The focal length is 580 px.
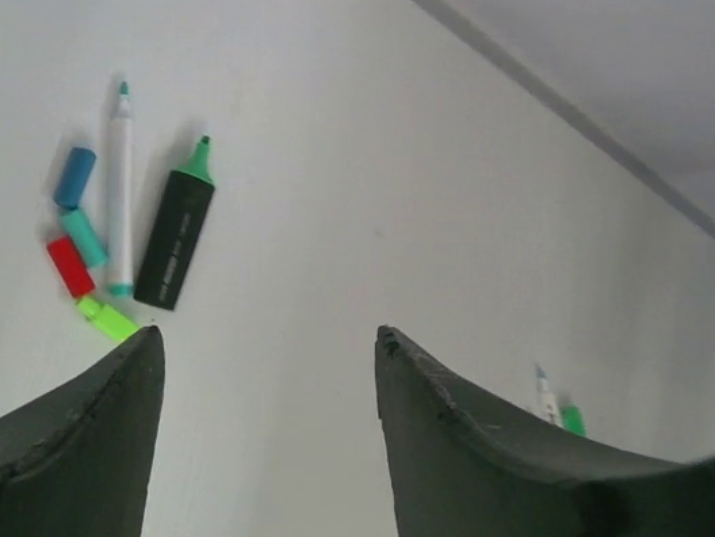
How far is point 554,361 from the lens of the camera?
1.827 ft

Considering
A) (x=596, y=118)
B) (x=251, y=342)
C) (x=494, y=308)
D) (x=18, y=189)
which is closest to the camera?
(x=18, y=189)

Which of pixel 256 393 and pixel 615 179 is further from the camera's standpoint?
pixel 615 179

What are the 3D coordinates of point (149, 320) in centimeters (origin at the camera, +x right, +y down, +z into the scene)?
(-11.4, 2.9, 30.6)

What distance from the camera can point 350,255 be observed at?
0.40 metres

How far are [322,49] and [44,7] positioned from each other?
0.579 feet

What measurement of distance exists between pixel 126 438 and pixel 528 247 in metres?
0.47

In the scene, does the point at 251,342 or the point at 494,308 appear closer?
the point at 251,342

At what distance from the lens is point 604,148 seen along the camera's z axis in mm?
615

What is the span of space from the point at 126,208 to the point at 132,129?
0.138ft

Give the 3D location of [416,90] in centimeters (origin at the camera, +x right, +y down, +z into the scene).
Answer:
(4.2, -13.2, 44.2)

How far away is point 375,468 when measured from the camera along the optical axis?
41.5cm

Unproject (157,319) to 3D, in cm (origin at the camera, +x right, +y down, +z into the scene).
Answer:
(-11.0, 2.8, 30.9)

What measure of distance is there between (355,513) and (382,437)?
54mm

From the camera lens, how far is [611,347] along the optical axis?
2.041 feet

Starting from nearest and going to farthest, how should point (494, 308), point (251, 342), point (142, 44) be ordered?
1. point (142, 44)
2. point (251, 342)
3. point (494, 308)

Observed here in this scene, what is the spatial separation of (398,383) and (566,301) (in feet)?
1.59

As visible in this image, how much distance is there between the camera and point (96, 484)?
86 millimetres

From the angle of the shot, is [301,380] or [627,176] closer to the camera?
[301,380]

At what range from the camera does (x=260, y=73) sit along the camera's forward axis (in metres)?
0.35

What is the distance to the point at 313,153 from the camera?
0.38 meters

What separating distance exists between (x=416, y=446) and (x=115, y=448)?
0.05 meters

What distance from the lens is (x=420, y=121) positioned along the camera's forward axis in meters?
0.45
